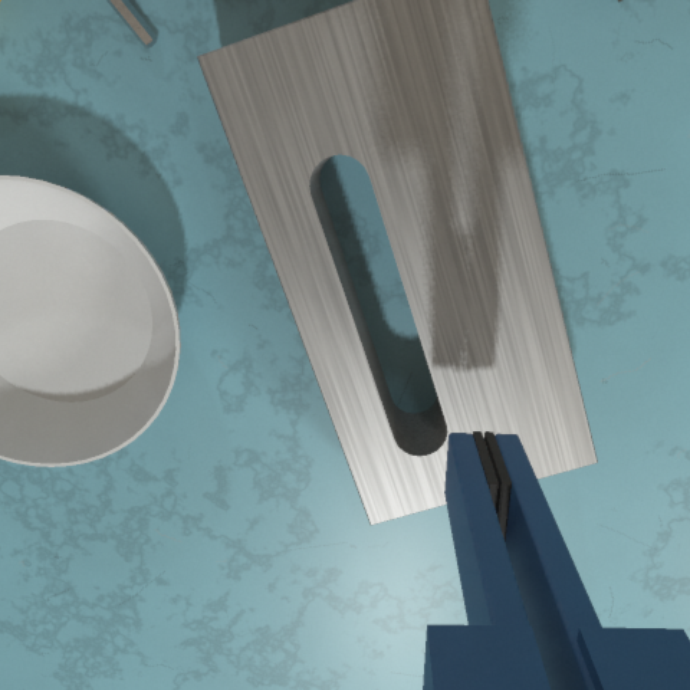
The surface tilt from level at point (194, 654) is 0 deg.
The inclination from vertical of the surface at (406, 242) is 90 deg.
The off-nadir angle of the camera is 18 deg.
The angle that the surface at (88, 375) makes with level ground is 0 deg.
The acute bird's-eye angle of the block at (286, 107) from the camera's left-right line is 71 deg.
